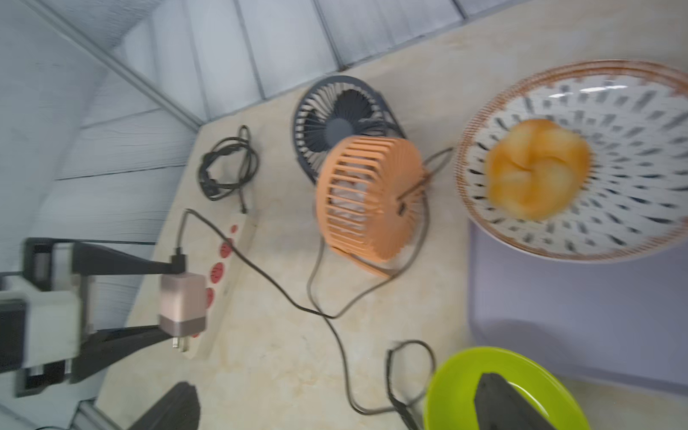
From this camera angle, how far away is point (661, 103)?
10.94 inches

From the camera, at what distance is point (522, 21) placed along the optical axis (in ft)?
1.355

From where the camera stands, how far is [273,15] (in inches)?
21.42

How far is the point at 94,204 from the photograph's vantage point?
0.630 metres

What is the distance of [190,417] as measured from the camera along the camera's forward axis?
0.284ft

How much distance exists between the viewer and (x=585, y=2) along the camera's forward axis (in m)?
0.381

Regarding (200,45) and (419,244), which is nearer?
(419,244)

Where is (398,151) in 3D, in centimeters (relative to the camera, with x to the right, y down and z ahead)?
(5.2, -5.7, 28.6)

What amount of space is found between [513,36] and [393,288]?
353mm

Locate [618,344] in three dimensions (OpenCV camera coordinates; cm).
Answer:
(22.4, 10.0, 25.1)

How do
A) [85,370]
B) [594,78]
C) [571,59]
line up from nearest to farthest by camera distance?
[85,370], [594,78], [571,59]

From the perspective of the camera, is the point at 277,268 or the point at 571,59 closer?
the point at 571,59

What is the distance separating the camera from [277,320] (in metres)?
0.423

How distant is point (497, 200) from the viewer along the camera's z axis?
310mm

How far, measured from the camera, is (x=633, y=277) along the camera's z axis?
0.264 m

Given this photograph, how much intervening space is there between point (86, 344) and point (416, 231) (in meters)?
0.338

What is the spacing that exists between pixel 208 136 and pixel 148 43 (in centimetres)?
23.1

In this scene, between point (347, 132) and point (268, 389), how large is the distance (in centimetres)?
34.6

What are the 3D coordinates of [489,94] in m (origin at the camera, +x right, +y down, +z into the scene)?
(0.188, -0.147, 0.397)

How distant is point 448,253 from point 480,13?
0.351 m

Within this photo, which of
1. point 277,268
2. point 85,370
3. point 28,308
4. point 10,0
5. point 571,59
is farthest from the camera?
point 10,0

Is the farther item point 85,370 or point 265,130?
point 265,130

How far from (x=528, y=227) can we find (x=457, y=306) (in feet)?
0.338
